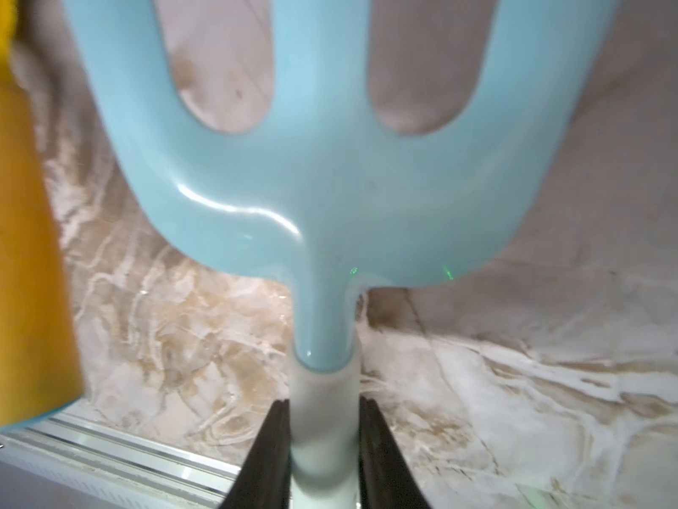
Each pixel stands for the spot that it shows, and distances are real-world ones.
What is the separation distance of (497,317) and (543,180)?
0.150ft

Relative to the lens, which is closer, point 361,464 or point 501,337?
point 361,464

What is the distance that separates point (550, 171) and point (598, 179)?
0.039 feet

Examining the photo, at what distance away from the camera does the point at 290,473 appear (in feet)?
0.271

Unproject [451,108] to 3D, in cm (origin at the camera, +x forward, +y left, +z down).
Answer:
(8.0, -3.1, -3.8)

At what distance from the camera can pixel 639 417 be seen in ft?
0.358

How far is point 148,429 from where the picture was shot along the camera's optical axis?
0.202 meters

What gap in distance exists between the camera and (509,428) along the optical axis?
12.5 centimetres

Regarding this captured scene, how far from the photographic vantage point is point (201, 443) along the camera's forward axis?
0.192 metres

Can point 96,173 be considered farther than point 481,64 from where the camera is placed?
Yes

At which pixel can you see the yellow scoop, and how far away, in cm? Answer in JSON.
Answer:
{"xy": [8, 247], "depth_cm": 8.3}

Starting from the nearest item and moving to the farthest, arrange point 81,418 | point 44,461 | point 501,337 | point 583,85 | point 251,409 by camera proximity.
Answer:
point 583,85 < point 501,337 < point 251,409 < point 81,418 < point 44,461

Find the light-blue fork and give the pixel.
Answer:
[321,198]

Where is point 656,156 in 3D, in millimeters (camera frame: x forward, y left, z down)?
(76, -80, -23)

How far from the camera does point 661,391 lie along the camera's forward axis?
10.3 cm

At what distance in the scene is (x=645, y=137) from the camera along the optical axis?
0.244ft

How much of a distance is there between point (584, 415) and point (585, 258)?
6.4cm

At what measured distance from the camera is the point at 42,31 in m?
0.095

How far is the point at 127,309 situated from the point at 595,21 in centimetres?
20.6
